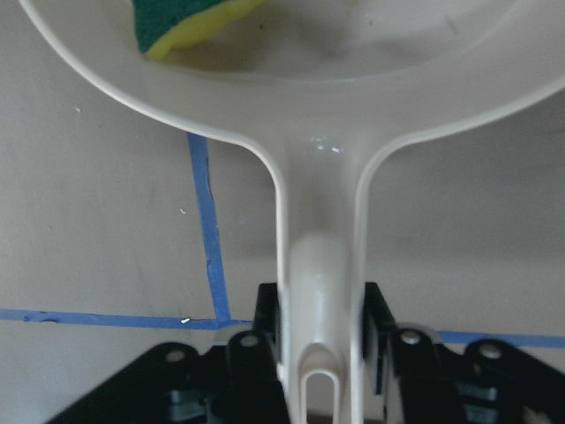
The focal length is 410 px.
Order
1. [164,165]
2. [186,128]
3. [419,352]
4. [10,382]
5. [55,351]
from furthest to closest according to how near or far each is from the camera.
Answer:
[10,382] → [55,351] → [164,165] → [186,128] → [419,352]

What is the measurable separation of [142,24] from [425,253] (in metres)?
0.183

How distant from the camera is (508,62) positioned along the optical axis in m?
0.150

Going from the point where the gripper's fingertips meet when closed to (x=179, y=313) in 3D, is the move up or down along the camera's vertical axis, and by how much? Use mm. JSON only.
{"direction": "down", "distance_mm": 30}

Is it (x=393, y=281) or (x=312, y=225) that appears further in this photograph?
(x=393, y=281)

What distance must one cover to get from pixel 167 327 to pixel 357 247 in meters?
0.185

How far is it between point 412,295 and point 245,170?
0.414 feet

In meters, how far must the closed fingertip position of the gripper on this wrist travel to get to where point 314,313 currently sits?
0.004

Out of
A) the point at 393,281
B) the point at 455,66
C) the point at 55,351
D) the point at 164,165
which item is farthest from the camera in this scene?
the point at 55,351

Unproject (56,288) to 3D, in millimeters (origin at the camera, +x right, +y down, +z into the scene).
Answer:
(-157, 53, 278)

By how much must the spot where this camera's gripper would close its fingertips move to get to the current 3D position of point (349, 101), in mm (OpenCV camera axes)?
(13, -84, 13)

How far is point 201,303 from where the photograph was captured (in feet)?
0.891

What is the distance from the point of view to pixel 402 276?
0.247m

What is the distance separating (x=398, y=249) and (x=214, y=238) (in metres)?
0.108

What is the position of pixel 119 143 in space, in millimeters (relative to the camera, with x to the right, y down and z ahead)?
(-92, -36, 224)

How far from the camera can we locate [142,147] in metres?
0.224

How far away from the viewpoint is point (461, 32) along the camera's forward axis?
173 mm

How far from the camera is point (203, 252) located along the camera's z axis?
0.828 ft

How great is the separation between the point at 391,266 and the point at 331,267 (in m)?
0.100

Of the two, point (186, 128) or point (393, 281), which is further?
point (393, 281)

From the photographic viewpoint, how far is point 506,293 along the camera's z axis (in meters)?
0.246

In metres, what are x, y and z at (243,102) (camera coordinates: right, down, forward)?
(-0.019, -0.044, 0.169)

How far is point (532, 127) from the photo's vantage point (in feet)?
0.655

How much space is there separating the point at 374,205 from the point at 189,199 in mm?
104

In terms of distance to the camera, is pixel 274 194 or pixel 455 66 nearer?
pixel 455 66

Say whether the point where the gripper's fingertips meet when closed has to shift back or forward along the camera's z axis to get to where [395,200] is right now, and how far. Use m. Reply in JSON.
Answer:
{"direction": "forward", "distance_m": 0.065}

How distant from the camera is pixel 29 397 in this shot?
1.104 ft
